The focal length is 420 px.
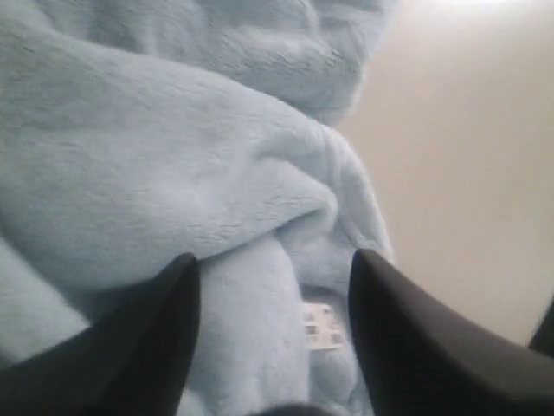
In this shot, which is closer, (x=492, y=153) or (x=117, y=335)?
(x=117, y=335)

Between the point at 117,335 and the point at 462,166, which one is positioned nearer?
the point at 117,335

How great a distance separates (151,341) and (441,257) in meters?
0.239

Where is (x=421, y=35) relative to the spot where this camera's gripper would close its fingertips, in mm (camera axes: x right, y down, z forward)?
(97, -135, 169)

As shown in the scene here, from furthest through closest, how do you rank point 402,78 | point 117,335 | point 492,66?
point 492,66
point 402,78
point 117,335

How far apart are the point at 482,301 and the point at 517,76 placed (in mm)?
173

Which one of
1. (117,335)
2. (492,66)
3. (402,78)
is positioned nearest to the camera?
(117,335)

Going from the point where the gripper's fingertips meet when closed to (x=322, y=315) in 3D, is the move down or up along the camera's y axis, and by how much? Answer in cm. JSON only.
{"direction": "down", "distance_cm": 2.6}

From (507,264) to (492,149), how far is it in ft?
0.269

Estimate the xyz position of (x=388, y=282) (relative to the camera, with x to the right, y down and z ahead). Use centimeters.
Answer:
(2.5, 2.1, 9.6)

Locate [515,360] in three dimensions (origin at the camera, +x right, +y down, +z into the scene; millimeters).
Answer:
(36, 25, 64)

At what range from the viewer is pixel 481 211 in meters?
0.297

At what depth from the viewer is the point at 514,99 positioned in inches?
12.81

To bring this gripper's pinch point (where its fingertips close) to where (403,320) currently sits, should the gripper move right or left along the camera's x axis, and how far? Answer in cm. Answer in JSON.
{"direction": "right", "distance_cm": 2.3}

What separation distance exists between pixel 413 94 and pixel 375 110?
0.114 feet

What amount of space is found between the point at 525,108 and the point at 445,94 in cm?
8.5

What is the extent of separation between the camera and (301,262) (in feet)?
0.627

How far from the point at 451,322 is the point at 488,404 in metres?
0.028

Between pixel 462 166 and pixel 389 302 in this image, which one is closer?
pixel 389 302

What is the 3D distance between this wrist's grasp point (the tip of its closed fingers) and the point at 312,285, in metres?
0.080

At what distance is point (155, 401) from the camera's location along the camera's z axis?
0.079 meters

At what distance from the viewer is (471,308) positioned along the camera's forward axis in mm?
282

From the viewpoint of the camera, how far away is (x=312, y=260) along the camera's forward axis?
19.4 centimetres

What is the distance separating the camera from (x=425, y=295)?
9.1 cm

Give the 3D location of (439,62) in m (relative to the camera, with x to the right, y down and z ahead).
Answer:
(0.112, -0.086, 0.294)

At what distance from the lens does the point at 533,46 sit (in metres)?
0.345

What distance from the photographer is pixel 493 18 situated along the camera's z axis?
0.325 metres
